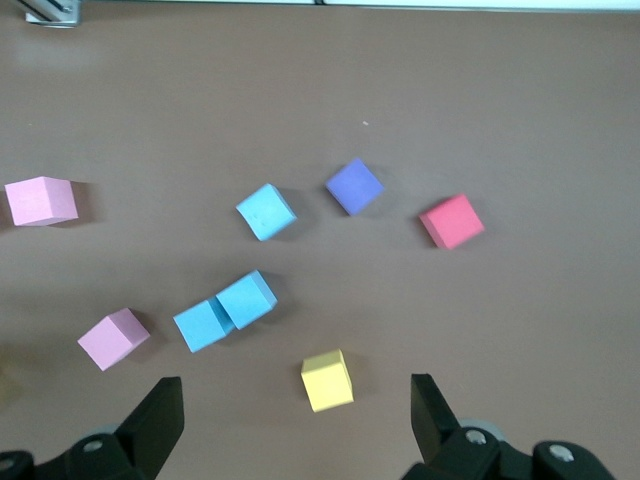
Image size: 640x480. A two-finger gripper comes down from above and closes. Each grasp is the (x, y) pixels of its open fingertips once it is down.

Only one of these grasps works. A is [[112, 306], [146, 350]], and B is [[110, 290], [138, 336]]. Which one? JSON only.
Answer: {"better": "A", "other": "finger_hits_object"}

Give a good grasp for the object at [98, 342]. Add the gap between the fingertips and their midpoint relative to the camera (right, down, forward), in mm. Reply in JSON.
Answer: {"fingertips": [[103, 315], [127, 363]], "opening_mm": 84, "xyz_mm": [-325, 154, 602]}

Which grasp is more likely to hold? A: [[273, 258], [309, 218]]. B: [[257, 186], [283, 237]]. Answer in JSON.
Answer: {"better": "B", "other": "slips"}

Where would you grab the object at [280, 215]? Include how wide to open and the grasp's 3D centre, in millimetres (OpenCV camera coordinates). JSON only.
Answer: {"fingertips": [[248, 228], [290, 197]], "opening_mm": 80, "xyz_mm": [-81, -43, 590]}

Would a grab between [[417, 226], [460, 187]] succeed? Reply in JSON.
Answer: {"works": true}

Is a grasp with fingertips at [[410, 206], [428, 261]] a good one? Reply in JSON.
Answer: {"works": false, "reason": "slips"}

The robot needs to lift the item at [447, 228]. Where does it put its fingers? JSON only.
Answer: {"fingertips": [[437, 196], [461, 246]]}

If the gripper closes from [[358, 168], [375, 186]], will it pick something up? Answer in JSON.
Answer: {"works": false, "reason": "too_narrow"}

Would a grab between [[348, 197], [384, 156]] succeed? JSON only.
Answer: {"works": false, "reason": "finger_hits_object"}

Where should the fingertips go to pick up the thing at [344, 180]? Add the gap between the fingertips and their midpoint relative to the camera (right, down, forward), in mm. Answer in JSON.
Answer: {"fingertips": [[334, 205], [375, 170]], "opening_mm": 80, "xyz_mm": [48, -80, 584]}

